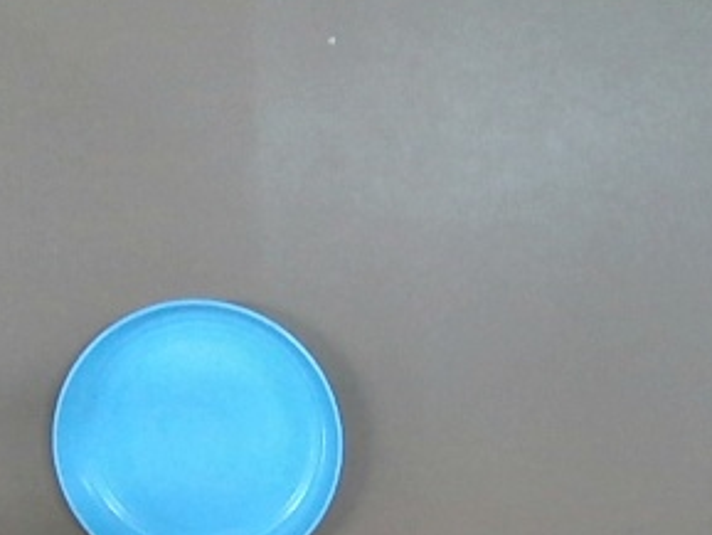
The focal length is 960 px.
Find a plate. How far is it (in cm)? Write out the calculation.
Location: (198, 427)
Edge pixels: (55, 441), (341, 441)
Size in the image = 341 - 55 = 286 px
True size: about 19.7 cm
Depth = focal length * true size / size in the image = 960 * 19.7 / 286 = 66.1 cm
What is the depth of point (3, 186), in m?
0.648
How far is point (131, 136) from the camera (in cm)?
64.0
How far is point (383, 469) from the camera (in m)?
0.679
